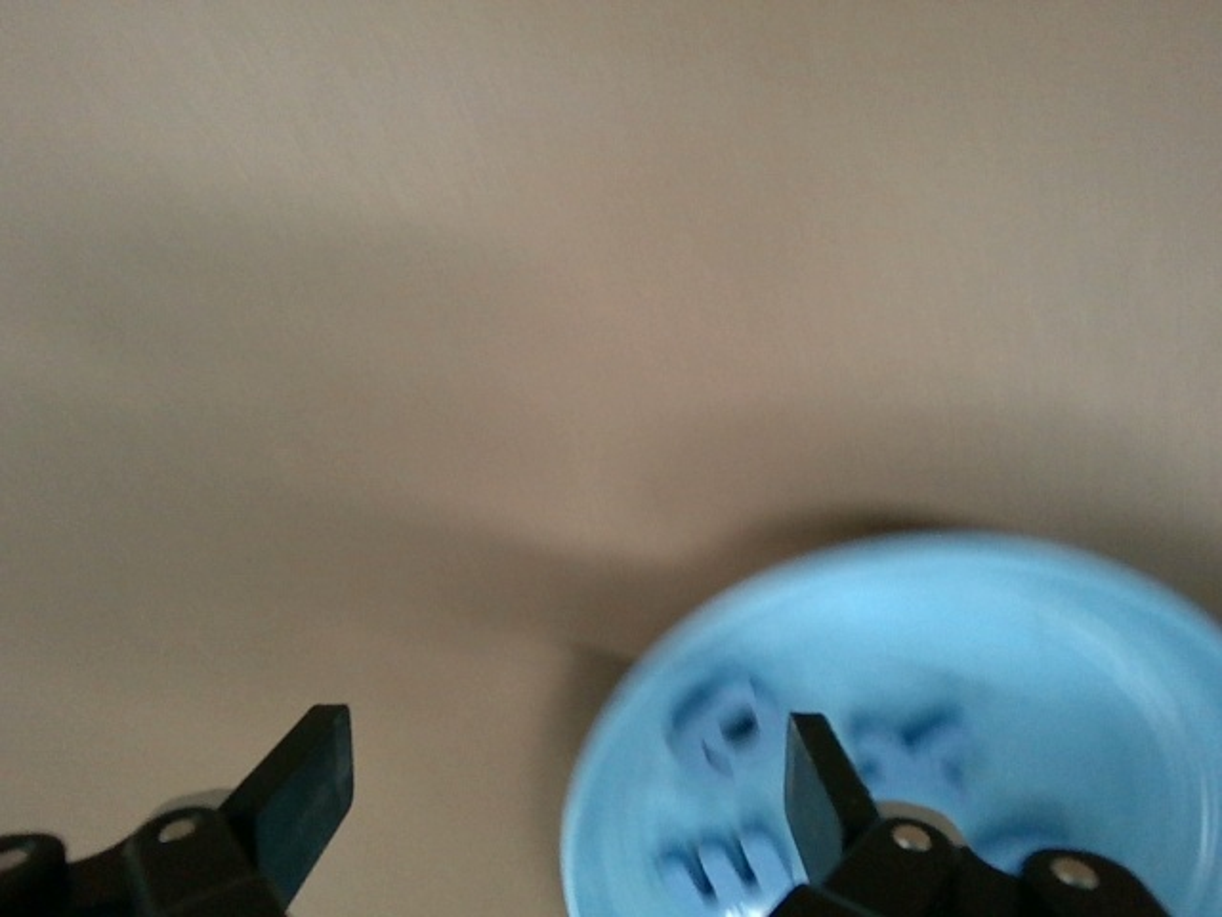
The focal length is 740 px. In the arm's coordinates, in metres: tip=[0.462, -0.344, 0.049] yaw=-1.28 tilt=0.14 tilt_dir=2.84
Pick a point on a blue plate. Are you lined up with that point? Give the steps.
Blue plate: at (1016, 686)
Where the gripper would land: (597, 638)
Error right in the image ≈ 0.118 m
Error up in the image ≈ -0.010 m
Image right, in the arm's axes = (cos(yaw), sin(yaw)) = (cos(-1.28), sin(-1.28)) = (0.287, -0.958)
Image up, in the arm's axes = (-sin(yaw), cos(yaw)) = (0.958, 0.287)
Move = error right * image right + error up * image up = 0.118 * (0.287, -0.958) + (-0.010) * (0.958, 0.287) = (0.024, -0.116) m
Goal = tip + move = (0.462, -0.344) + (0.024, -0.116) = (0.486, -0.460) m
Distance to move = sqrt(0.024^2 + (-0.116)^2) = 0.118 m
Lined up (within 0.02 m)? 0.118 >= 0.02, so no
